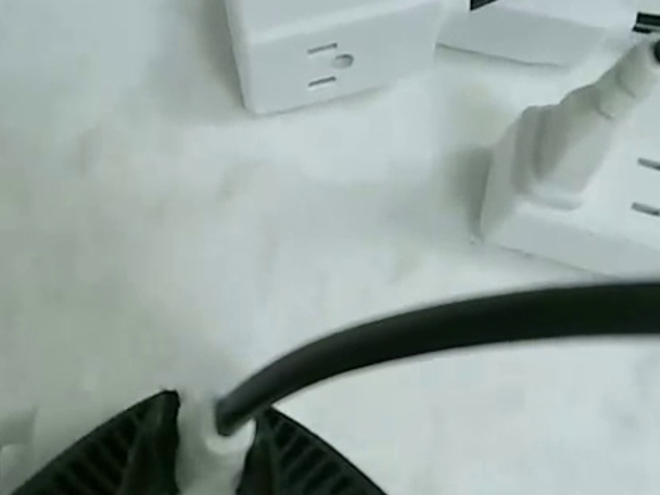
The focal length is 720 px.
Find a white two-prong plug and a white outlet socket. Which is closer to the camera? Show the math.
White two-prong plug: at (205, 465), depth ~ 12.4 cm
White outlet socket: at (333, 24), depth ~ 16.2 cm
Comparison: 12.4 < 16.2
Answer: white two-prong plug
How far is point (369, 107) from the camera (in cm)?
19.1
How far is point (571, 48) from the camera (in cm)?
18.7
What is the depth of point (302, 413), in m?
0.167
